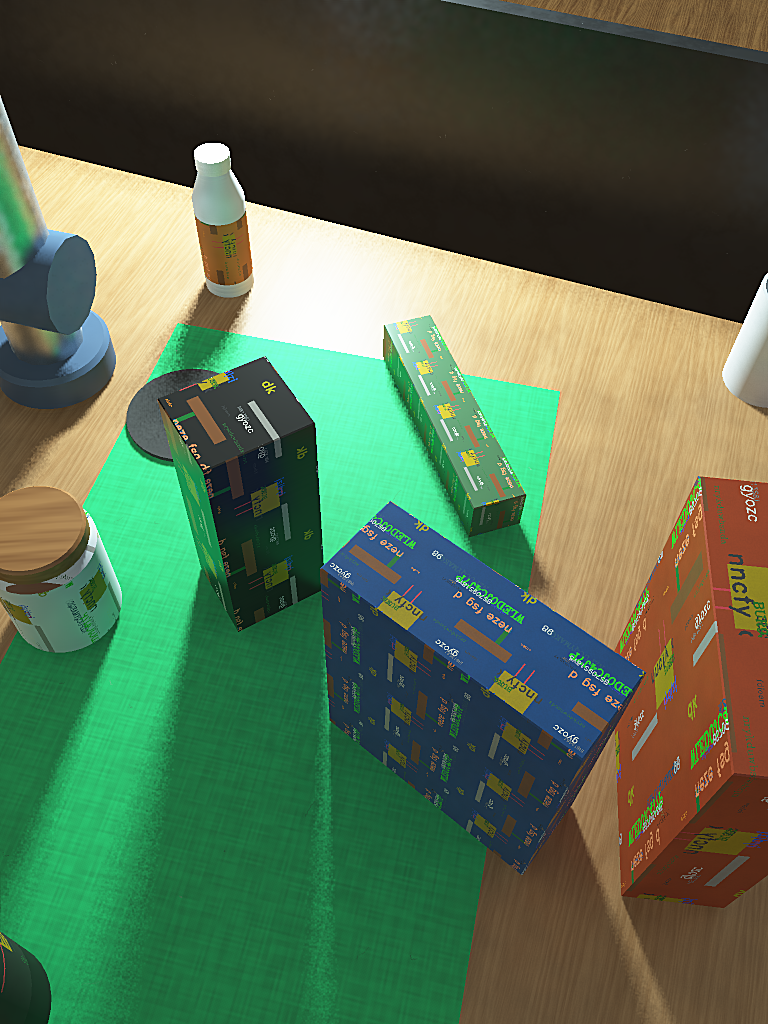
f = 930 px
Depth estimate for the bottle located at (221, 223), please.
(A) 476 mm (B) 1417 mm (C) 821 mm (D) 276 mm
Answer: (C) 821 mm
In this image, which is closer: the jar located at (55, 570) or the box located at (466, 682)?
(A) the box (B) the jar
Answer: (A) the box
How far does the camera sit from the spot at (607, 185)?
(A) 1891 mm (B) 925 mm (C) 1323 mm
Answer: (B) 925 mm
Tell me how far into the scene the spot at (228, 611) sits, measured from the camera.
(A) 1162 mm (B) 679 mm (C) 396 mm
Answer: (B) 679 mm
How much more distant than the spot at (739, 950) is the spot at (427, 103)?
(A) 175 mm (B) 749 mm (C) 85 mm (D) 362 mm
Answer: (D) 362 mm
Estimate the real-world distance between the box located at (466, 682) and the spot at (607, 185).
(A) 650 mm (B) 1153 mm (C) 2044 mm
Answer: (A) 650 mm
